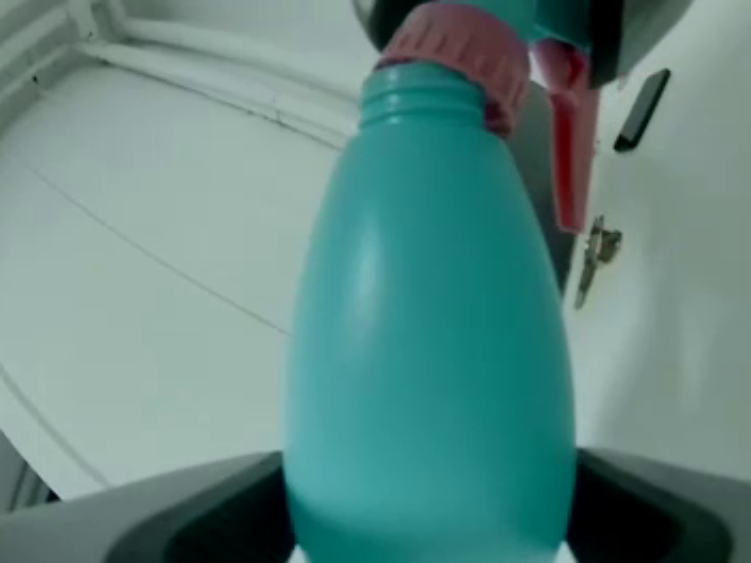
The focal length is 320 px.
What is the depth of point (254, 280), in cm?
64.9
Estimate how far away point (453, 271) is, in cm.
6.5
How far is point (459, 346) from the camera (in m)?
0.06
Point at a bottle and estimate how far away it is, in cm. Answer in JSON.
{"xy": [429, 406], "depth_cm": 6.1}
